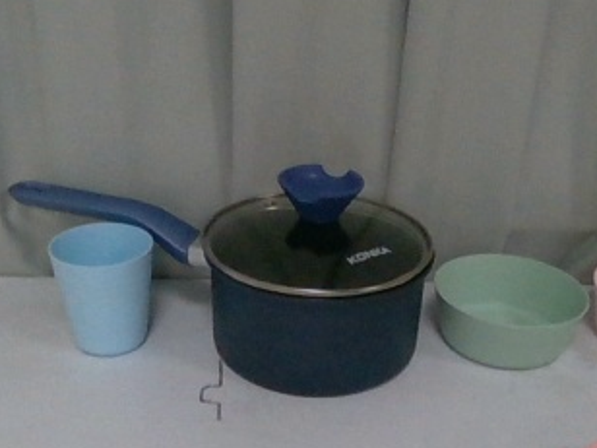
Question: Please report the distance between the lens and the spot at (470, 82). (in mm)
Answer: approx. 600 millimeters

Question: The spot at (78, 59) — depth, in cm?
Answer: approx. 58.2 centimeters

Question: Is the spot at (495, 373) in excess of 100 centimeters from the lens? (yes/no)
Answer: no

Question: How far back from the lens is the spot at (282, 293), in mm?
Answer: approx. 504 millimeters

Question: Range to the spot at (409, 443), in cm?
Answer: approx. 50.8 centimeters

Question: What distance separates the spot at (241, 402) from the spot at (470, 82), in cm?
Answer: approx. 29.2 centimeters

